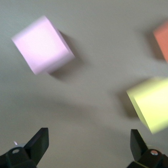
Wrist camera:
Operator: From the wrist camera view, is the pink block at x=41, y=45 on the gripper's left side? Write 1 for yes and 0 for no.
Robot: 1
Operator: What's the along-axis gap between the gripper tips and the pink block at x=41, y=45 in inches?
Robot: 2.1
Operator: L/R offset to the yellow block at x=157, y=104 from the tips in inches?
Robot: right: 4.0
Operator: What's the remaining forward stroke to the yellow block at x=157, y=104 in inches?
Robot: 2.0
